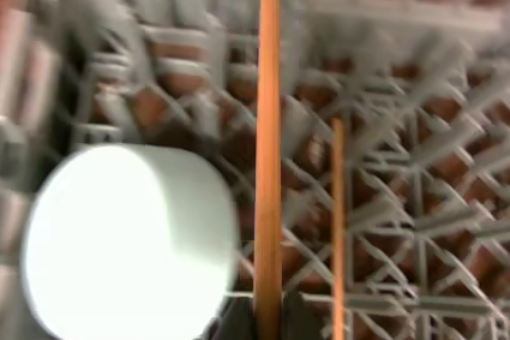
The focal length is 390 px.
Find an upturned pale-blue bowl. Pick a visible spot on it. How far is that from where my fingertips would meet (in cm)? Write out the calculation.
Where the fingertips would meet: at (256, 328), depth ~ 9.5 cm
Upturned pale-blue bowl: at (127, 248), depth ~ 16.8 cm
Forward = object depth - fingertip depth = 16.8 - 9.5 = 7.3 cm
Right of the fingertips ~ -5.5 cm
Down from the fingertips ~ -0.8 cm
Total distance = sqrt(forward**2 + right**2 + down**2) = sqrt(7.3**2 + (-5.5)**2 + (-0.8)**2) = 9.2 cm
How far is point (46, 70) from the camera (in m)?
0.237
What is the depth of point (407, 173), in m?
0.300
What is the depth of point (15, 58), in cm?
20.7
